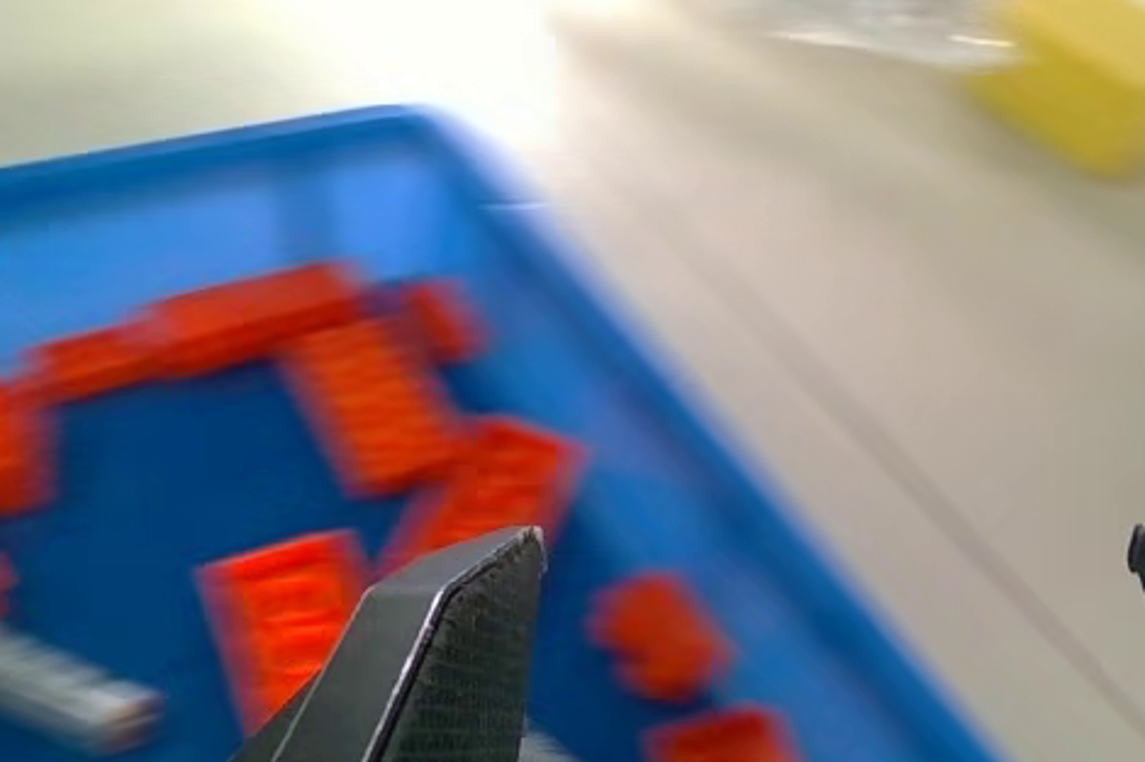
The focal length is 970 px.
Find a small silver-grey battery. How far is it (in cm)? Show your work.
Pixel: (6, 673)
Edges: (26, 723), (57, 651)
Size in the image = √((57 − 26)² + (723 − 651)²) = 78 px
Physical size ≈ 1.6 cm
Distance = focal length × physical size / size in the image = 970 × 1.6 / 78 = 19.9 cm
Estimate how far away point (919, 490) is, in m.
0.313
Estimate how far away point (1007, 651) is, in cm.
27.2
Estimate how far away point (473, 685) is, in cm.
7.7
